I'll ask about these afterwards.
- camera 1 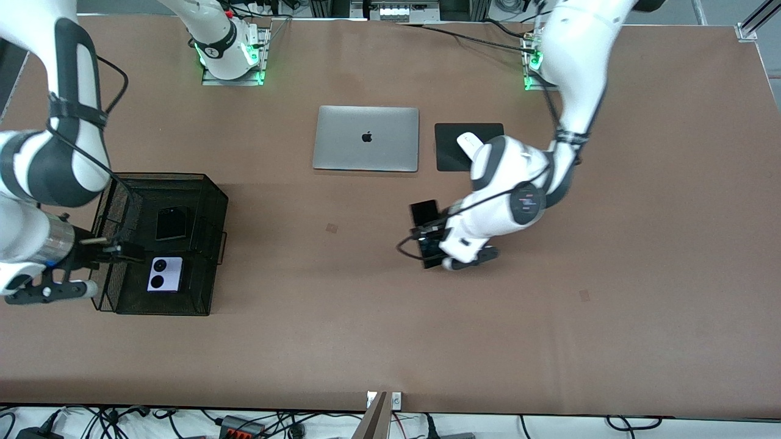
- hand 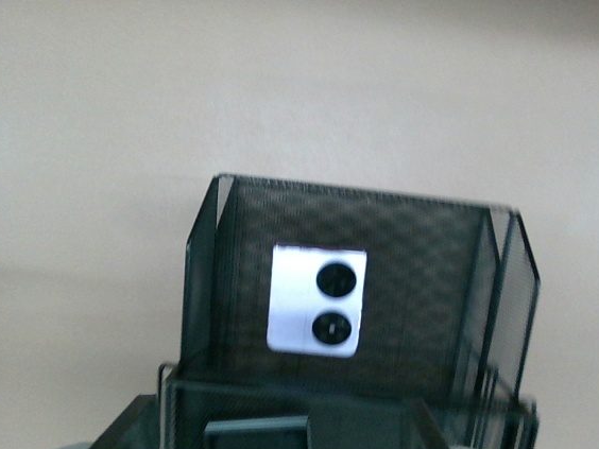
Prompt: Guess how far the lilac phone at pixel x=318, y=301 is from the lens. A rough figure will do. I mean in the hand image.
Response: In camera coordinates, the lilac phone at pixel x=318, y=301 has a depth of 33 cm.

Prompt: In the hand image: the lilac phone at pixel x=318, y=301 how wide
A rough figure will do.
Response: The real width of the lilac phone at pixel x=318, y=301 is roughly 7 cm.

